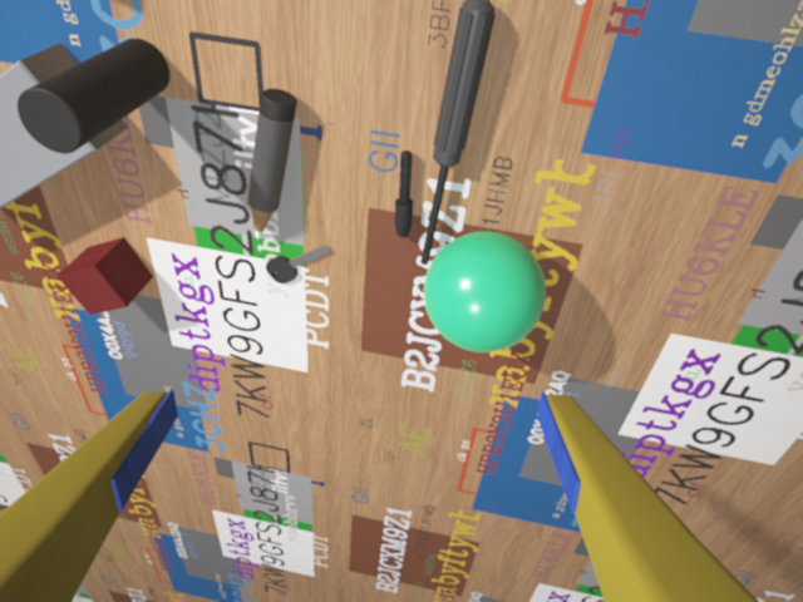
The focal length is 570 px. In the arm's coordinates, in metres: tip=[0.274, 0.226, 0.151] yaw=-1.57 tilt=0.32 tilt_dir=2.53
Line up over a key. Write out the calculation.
Key: pixel (289, 266)
Going straight down, the gripper lands at: (446, 127)
Offset right in the image ≈ -0.098 m
Offset up in the image ≈ -0.106 m
Image right, in the arm's axes = (cos(yaw), sin(yaw)) = (cos(-1.57), sin(-1.57)) = (0.001, -1.000)
Image up, in the arm's axes = (-sin(yaw), cos(yaw)) = (1.000, 0.001)
Move = offset right × image right + offset up × image up = -0.098 × (0.001, -1.000) + (-0.106) × (1.000, 0.001) = (-0.106, 0.098) m
Goal = tip + move = (0.274, 0.226) + (-0.106, 0.098) = (0.168, 0.324) m
Length of the move = √((-0.106)² + 0.098²) = 0.144 m
Lined up already (within 0.02 m)? 0.144 ≥ 0.02, so no
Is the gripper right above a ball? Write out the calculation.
Ball: pixel (484, 291)
Going straight down, the gripper lands at: (446, 127)
Offset right in the image ≈ 0.029 m
Offset up in the image ≈ -0.064 m
Image right, in the arm's axes = (cos(yaw), sin(yaw)) = (cos(-1.57), sin(-1.57)) = (0.001, -1.000)
Image up, in the arm's axes = (-sin(yaw), cos(yaw)) = (1.000, 0.001)
Move = offset right × image right + offset up × image up = 0.029 × (0.001, -1.000) + (-0.064) × (1.000, 0.001) = (-0.064, -0.029) m
Goal = tip + move = (0.274, 0.226) + (-0.064, -0.029) = (0.210, 0.197) m
Length of the move = √((-0.064)² + (-0.029)²) = 0.070 m
Lined up (within 0.02 m)? 0.070 ≥ 0.02, so no
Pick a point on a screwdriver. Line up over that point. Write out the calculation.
Screwdriver: pixel (459, 97)
Going straight down, the gripper lands at: (446, 127)
Offset right in the image ≈ 0.006 m
Offset up in the image ≈ 0.015 m
Image right, in the arm's axes = (cos(yaw), sin(yaw)) = (cos(-1.57), sin(-1.57)) = (0.001, -1.000)
Image up, in the arm's axes = (-sin(yaw), cos(yaw)) = (1.000, 0.001)
Move = offset right × image right + offset up × image up = 0.006 × (0.001, -1.000) + 0.015 × (1.000, 0.001) = (0.015, -0.006) m
Goal = tip + move = (0.274, 0.226) + (0.015, -0.006) = (0.289, 0.220) m
Length of the move = √(0.015² + (-0.006)²) = 0.016 m
Lined up already (within 0.02 m)? 0.016 < 0.02, so yes
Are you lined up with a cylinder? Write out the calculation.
Cylinder: pixel (93, 94)
Going straight down, the gripper lands at: (446, 127)
Offset right in the image ≈ -0.153 m
Offset up in the image ≈ 0.021 m
Image right, in the arm's axes = (cos(yaw), sin(yaw)) = (cos(-1.57), sin(-1.57)) = (0.001, -1.000)
Image up, in the arm's axes = (-sin(yaw), cos(yaw)) = (1.000, 0.001)
Move = offset right × image right + offset up × image up = -0.153 × (0.001, -1.000) + 0.021 × (1.000, 0.001) = (0.021, 0.153) m
Goal = tip + move = (0.274, 0.226) + (0.021, 0.153) = (0.295, 0.379) m
Length of the move = √(0.021² + 0.153²) = 0.154 m
Lined up (within 0.02 m)? 0.154 ≥ 0.02, so no
